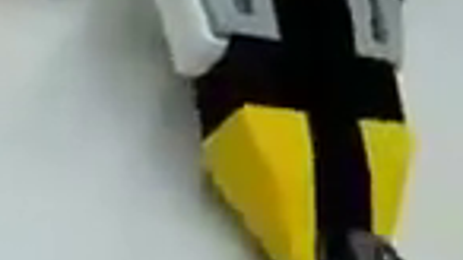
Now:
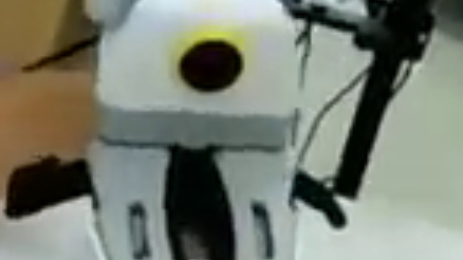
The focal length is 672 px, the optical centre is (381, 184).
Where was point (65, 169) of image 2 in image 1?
moved
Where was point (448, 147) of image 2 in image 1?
out of view
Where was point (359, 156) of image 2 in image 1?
out of view
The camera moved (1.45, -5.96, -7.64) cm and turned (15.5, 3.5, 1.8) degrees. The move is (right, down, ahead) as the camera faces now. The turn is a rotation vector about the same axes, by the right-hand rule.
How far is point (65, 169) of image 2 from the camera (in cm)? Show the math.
In image 1: it moved, so can't triangulate
Estimated depth ≈ 25.0 cm
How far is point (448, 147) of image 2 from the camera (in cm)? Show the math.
In image 1: out of view, so can't triangulate
Estimated depth ≈ 364.9 cm
